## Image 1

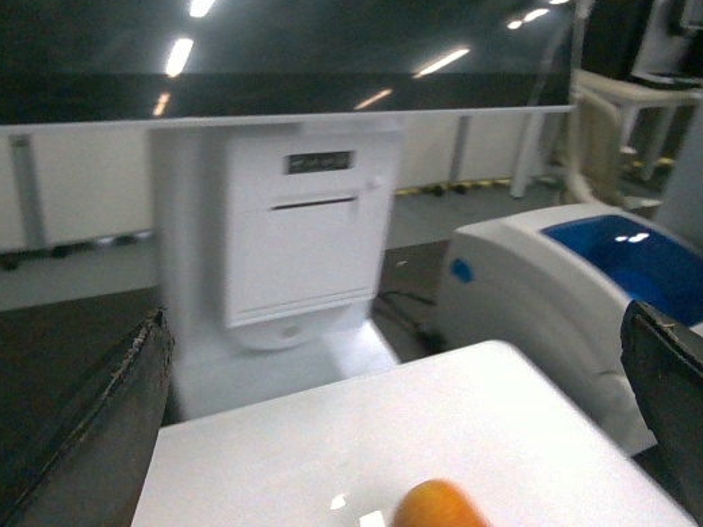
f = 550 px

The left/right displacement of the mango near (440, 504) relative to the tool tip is 43 mm to the right.
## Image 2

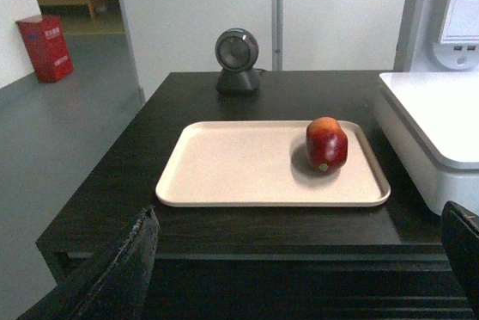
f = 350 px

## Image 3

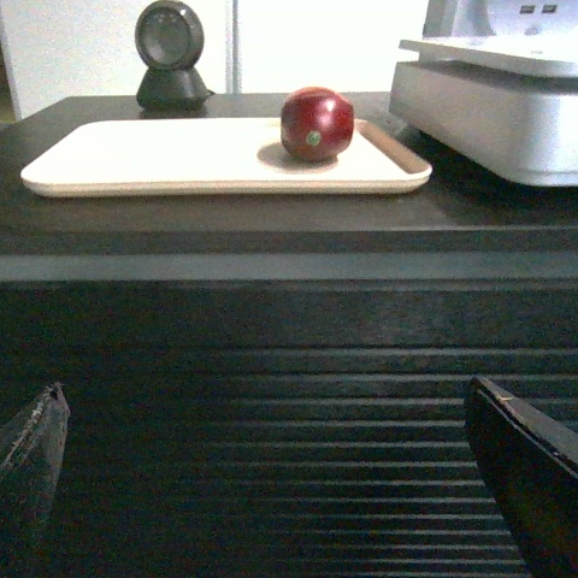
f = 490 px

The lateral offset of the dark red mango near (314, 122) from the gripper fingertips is 67 mm to the right.
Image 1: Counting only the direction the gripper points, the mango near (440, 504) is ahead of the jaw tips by 97 mm.
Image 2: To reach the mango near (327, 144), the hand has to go right.
